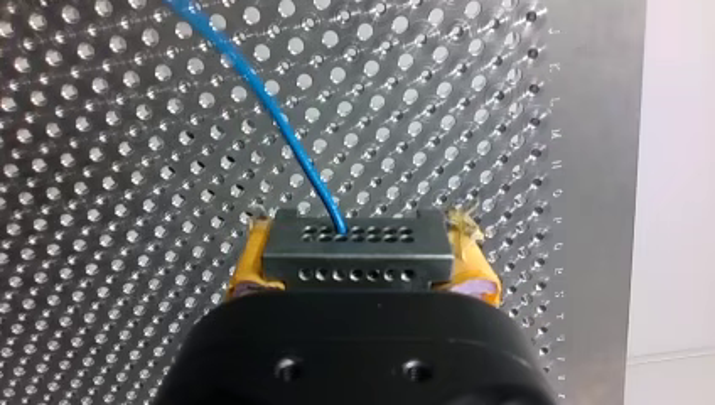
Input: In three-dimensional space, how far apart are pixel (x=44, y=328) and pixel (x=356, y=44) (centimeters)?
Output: 31.2
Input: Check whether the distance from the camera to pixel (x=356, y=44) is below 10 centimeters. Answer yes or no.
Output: no
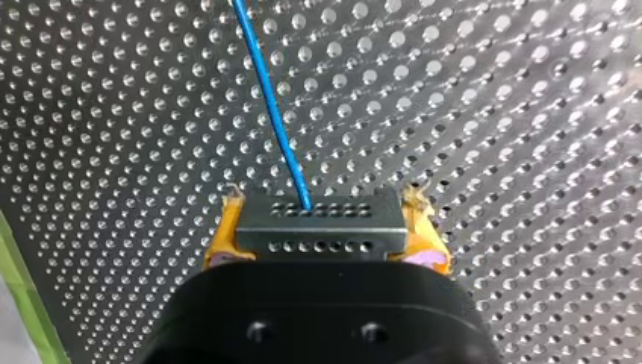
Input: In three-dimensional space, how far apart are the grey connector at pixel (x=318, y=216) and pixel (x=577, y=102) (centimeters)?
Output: 22.7
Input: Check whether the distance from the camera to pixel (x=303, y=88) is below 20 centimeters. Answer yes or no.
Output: no
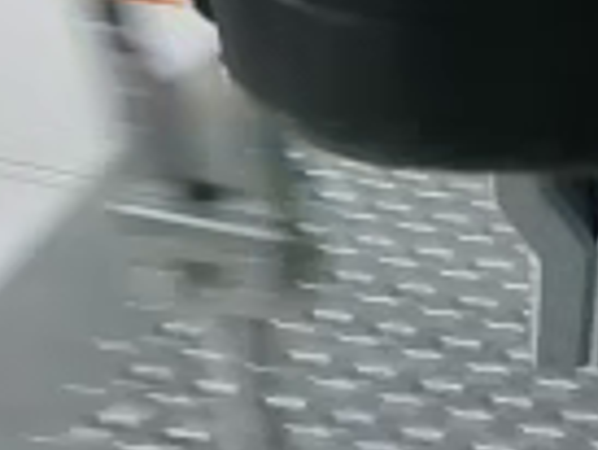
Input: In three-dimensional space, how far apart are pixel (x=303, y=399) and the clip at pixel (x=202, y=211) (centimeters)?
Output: 15.1
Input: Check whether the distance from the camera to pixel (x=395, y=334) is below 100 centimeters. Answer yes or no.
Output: yes
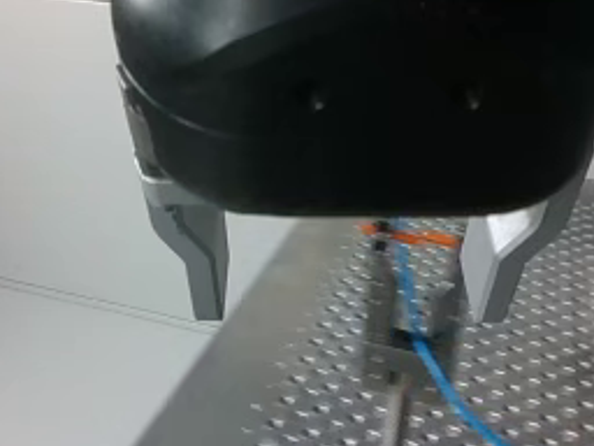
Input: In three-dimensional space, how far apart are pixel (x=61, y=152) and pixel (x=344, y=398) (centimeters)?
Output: 122.1
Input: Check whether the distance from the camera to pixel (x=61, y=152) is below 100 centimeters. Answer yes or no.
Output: no
